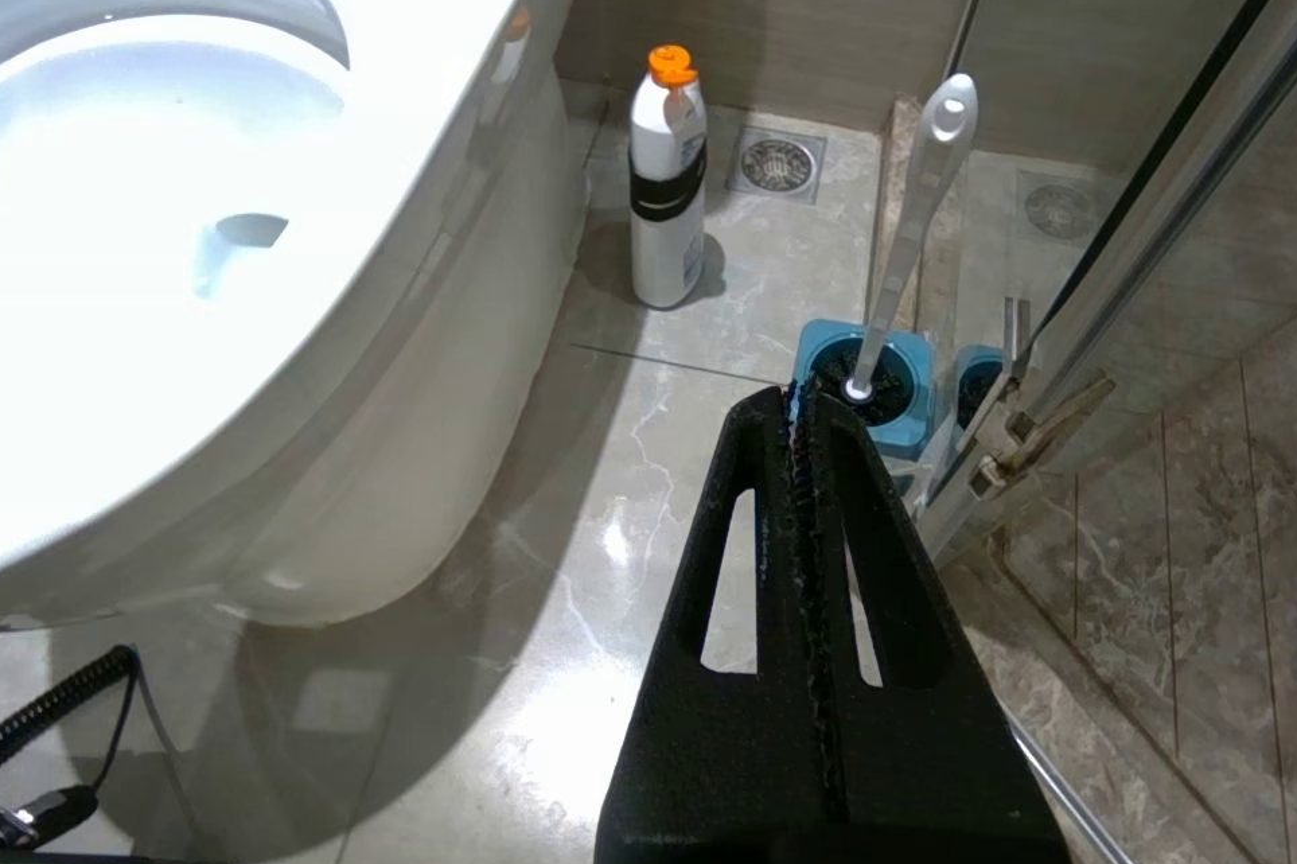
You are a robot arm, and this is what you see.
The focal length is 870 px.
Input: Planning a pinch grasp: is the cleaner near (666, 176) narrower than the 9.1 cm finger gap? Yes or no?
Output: yes
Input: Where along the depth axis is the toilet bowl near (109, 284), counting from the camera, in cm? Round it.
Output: ~56 cm
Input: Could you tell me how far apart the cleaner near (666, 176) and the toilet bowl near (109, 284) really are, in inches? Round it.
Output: ~16 in
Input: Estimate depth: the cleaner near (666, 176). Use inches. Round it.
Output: ~28 in
